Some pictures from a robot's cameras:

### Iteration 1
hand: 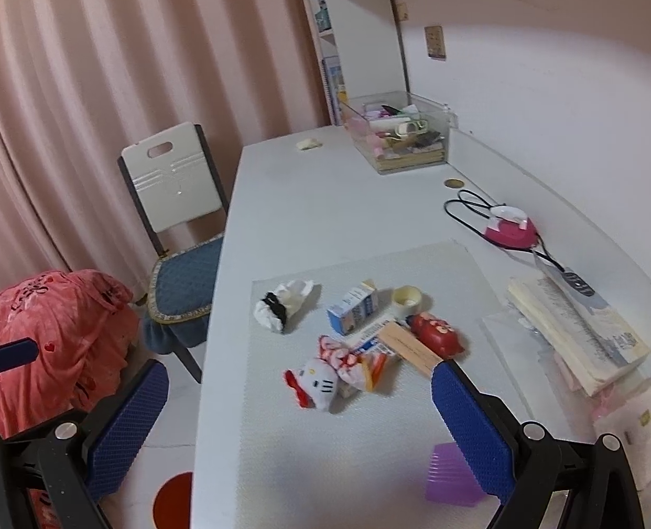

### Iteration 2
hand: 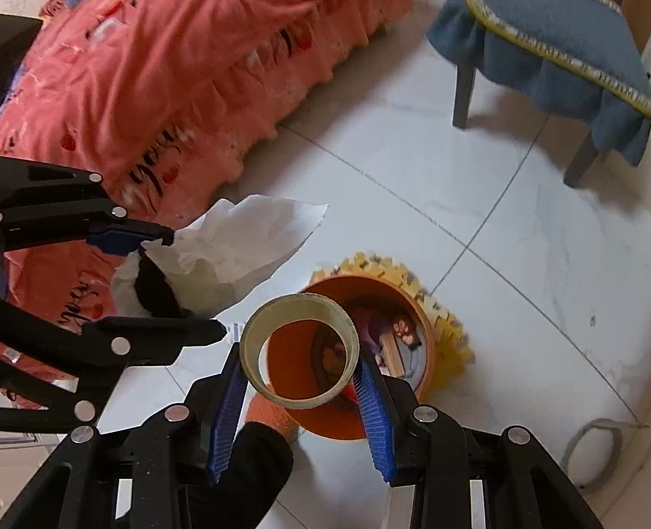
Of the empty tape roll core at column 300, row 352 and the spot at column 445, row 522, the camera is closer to the spot at column 445, row 522.
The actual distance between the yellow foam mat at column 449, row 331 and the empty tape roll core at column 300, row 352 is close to 301 millimetres.
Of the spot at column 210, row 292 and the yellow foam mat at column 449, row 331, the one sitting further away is the yellow foam mat at column 449, row 331.
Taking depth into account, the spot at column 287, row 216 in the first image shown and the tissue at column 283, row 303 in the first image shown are 274 millimetres apart.
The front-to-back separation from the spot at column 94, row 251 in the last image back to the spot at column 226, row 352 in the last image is 171 millimetres.
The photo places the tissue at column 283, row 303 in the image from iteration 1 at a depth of 415 millimetres.
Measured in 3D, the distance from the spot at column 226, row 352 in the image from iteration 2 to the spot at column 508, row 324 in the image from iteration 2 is 657 millimetres.
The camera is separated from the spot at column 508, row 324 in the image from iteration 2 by 609 millimetres.
